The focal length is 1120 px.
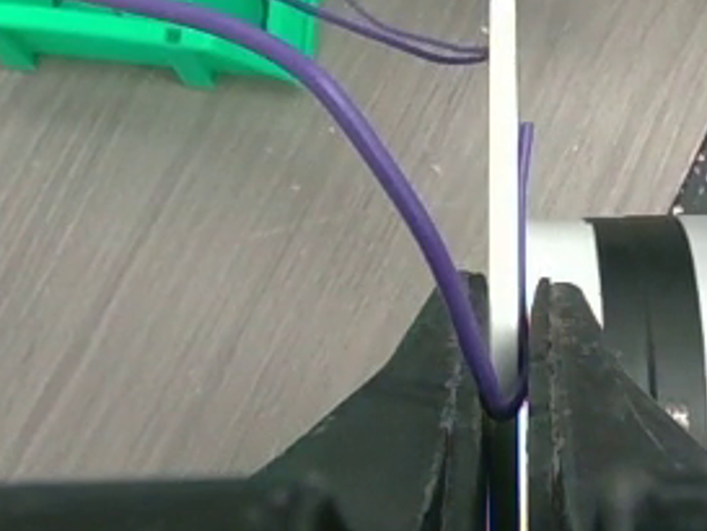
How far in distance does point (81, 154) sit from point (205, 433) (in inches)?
5.99

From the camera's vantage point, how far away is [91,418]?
0.568m

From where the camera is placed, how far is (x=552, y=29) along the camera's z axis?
0.579 m

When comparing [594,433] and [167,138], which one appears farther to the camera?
[167,138]

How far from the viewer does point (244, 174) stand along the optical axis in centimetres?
57.8

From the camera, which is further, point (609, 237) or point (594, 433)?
point (609, 237)

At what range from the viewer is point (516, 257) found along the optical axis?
13.3 cm

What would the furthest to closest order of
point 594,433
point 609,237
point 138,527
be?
point 609,237
point 594,433
point 138,527

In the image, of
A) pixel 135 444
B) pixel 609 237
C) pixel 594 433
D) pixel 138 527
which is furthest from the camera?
pixel 135 444

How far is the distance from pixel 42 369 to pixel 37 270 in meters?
0.048

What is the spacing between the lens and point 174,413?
56.6 cm

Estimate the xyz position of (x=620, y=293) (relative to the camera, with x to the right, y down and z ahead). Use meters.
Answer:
(0.044, 0.005, 0.183)

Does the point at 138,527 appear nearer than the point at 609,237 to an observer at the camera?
Yes

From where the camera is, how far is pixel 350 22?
58.3 cm

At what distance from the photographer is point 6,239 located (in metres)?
0.579

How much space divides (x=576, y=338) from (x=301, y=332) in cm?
45.9

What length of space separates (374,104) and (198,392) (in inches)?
6.55

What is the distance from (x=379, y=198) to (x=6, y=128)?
189 mm

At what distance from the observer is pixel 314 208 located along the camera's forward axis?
1.884 feet

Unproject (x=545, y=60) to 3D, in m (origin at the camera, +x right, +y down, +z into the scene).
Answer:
(0.102, -0.108, 0.577)

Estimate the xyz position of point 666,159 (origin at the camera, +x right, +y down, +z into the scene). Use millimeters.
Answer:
(164, -55, 568)

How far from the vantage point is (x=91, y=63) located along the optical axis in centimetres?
58.7

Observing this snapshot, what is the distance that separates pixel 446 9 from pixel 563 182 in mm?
111
